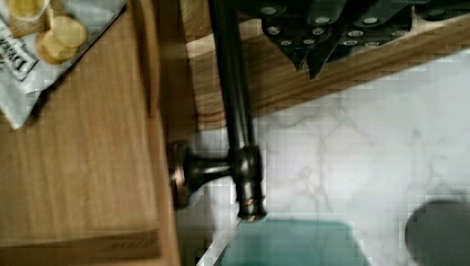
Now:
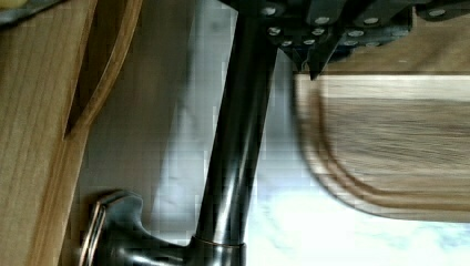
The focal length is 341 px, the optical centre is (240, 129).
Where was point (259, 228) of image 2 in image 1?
hidden
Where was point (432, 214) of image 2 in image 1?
hidden
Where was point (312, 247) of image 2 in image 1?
hidden
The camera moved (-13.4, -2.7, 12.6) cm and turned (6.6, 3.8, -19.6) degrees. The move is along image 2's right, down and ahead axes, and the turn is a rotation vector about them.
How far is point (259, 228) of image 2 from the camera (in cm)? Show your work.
Same point in image 1: hidden, so can't triangulate
Estimated depth: about 22.4 cm
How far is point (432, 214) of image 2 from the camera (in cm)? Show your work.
Same point in image 1: hidden, so can't triangulate
Estimated depth: about 20.8 cm
